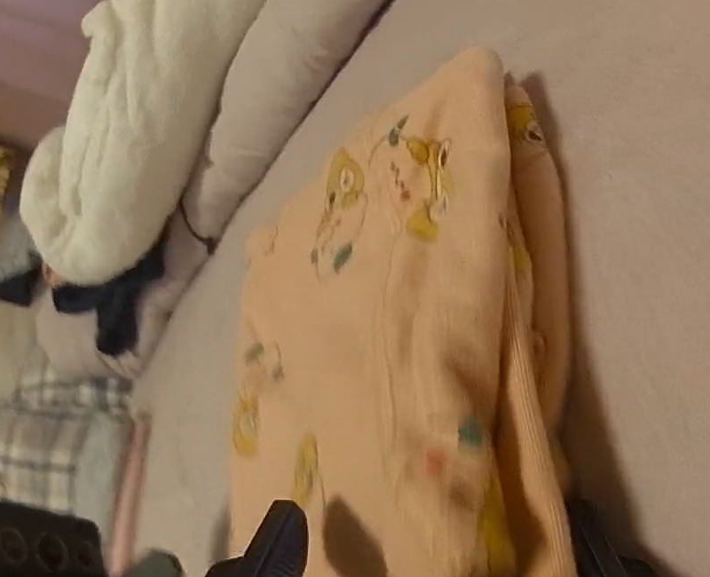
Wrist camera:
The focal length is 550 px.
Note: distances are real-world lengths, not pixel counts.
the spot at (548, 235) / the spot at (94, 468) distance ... 581 mm.
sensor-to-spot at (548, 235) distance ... 110 mm.
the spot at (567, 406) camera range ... 98 mm.
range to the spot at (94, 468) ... 537 mm.
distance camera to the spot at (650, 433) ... 80 mm.
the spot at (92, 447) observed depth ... 566 mm.
